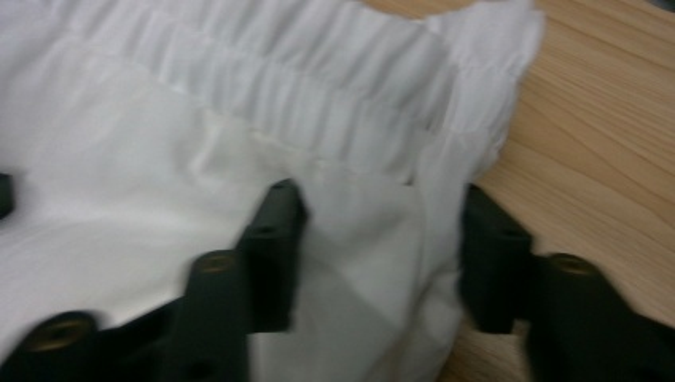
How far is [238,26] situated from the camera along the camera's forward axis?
0.421 feet

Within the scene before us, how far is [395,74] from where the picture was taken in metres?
0.108

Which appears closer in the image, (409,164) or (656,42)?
(409,164)

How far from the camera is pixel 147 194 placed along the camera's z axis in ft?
0.338

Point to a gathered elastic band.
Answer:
(319, 102)

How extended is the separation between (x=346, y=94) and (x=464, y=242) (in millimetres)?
57

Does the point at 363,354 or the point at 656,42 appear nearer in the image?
the point at 363,354

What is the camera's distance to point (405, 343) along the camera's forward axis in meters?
0.081

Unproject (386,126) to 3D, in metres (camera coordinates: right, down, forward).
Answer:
(0.014, -0.019, 0.101)

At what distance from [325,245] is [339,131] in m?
0.036

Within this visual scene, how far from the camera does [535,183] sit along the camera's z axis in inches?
4.50

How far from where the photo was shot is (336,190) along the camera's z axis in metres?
0.095

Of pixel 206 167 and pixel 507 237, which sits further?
pixel 206 167

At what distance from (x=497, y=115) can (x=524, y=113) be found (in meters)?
0.030

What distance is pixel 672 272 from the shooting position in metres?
0.102

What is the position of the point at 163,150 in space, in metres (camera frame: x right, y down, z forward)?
(-0.057, -0.013, 0.113)

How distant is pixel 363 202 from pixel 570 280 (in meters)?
0.048

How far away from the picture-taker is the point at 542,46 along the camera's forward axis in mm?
135
